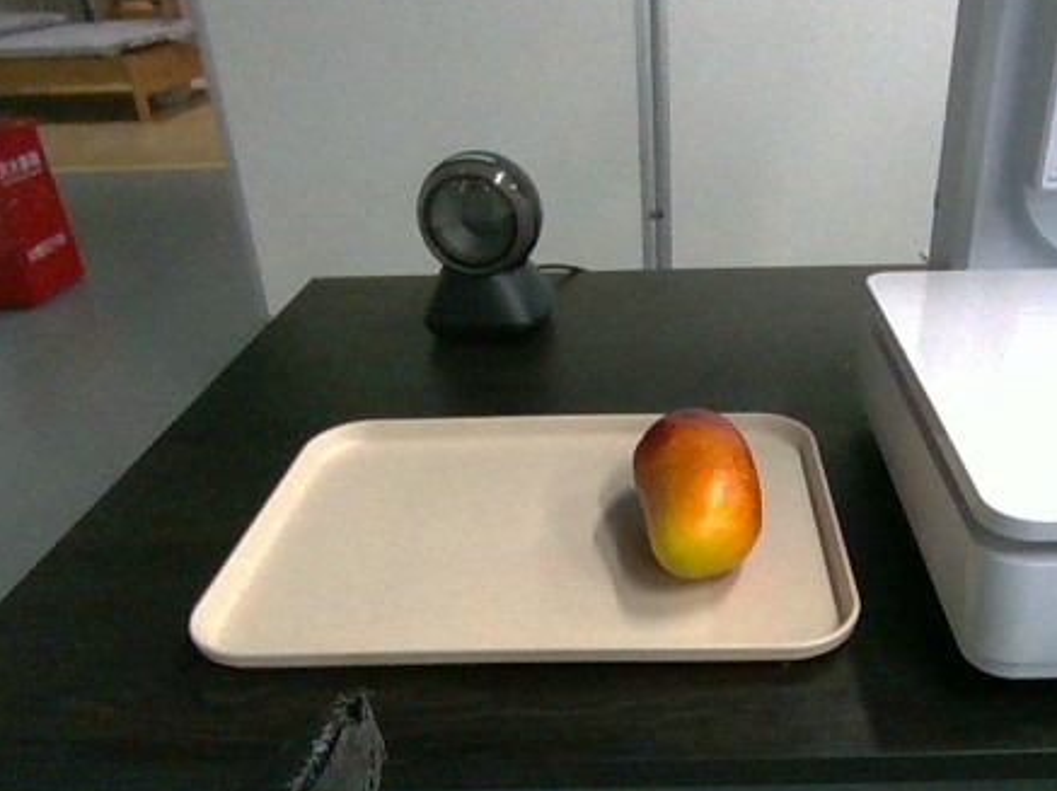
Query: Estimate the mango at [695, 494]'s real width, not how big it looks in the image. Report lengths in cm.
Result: It's about 5.7 centimeters across.
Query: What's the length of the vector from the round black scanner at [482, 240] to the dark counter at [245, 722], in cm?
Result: 43.3 centimeters
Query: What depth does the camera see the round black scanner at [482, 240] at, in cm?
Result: The round black scanner at [482, 240] sits about 72.7 centimeters away.
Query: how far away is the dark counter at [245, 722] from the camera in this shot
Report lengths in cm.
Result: 40.1 centimeters from the camera.
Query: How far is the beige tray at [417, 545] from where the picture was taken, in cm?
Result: It's roughly 50.3 centimeters from the lens.
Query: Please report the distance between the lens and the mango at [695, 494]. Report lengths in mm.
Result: Depth: 448 millimeters.
